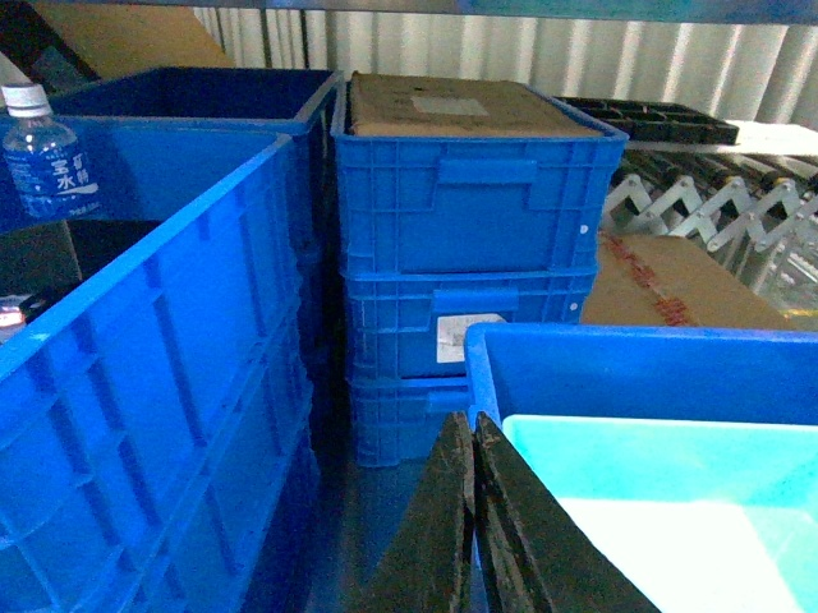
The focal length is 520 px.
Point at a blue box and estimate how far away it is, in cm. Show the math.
Pixel: (430, 203)
Edges: (339, 181), (606, 193)
Apparent span = √((606 − 339)² + (193 − 181)²) = 267 px
True span ≈ 29.9 cm
Distance = focal length × true span ÷ apparent span = 520 × 29.9 ÷ 267 = 58.2 cm
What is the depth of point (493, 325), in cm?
47.6
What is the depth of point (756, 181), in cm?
109.0
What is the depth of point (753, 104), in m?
1.49
